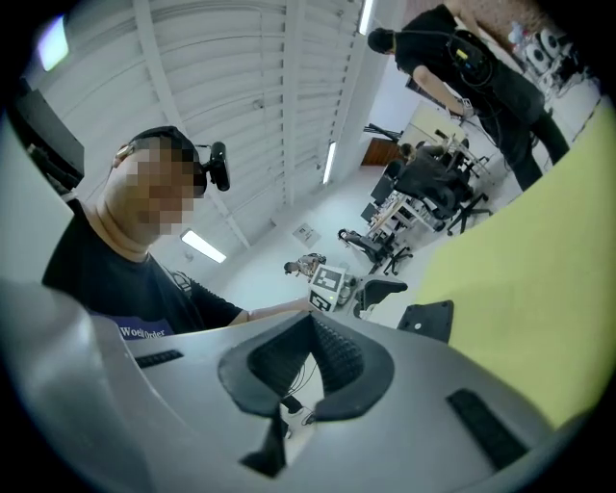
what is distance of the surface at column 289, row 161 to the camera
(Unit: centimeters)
The depth is 247.6 cm.

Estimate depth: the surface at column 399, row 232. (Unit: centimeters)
Around 368.7 cm.

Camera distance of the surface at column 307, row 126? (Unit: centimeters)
It's 226.8 cm away.

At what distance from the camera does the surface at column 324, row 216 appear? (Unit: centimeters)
Looks like 387.2 cm.

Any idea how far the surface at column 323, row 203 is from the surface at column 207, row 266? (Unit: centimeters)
Around 338.1 cm.

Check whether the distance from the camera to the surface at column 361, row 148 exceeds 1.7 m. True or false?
True.

